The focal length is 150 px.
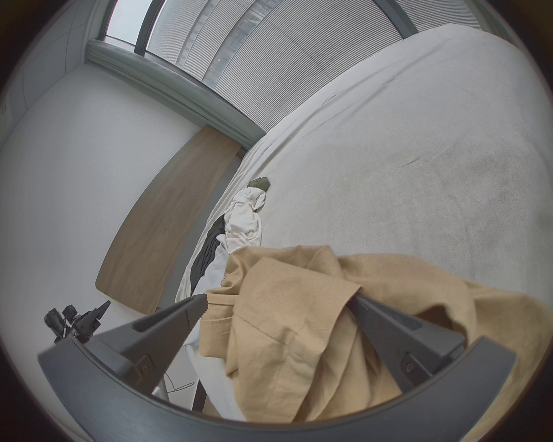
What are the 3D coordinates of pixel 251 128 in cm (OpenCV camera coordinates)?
(-21.3, -79.8, 114.4)

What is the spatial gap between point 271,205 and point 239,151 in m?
1.196

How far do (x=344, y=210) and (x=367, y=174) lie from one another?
6.4 cm

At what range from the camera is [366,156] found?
207 mm

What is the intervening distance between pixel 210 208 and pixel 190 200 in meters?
0.153

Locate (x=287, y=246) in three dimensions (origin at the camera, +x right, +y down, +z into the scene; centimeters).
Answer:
(2.0, 4.3, 25.7)

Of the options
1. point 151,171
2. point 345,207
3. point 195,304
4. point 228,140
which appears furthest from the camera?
point 228,140

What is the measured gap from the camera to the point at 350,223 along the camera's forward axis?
18.1 centimetres

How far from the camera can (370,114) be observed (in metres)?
0.241

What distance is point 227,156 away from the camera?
1191 millimetres

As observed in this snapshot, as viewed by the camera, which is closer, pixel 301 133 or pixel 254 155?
pixel 301 133

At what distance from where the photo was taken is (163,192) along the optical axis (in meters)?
0.824

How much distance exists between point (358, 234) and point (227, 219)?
14.43 inches

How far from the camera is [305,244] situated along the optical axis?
0.227 metres

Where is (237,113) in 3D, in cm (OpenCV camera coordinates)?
(-31.6, -89.0, 104.3)

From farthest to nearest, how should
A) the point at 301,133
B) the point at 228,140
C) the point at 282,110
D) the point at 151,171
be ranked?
the point at 228,140
the point at 282,110
the point at 151,171
the point at 301,133

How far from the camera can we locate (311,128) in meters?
0.438

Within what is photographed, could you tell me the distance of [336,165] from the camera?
25.7 cm

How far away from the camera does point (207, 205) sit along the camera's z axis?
101.4 cm

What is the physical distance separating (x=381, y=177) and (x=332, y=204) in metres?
0.082

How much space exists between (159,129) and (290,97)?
1.104 m

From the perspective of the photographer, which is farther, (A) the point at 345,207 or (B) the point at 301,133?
(B) the point at 301,133
